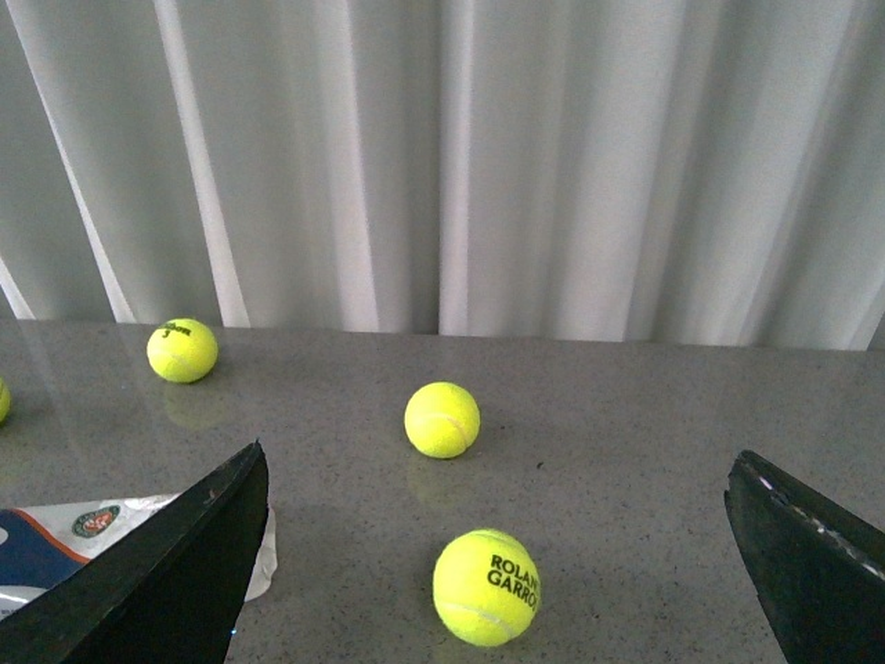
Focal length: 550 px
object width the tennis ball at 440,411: 66 mm.
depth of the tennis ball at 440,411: 473 mm.
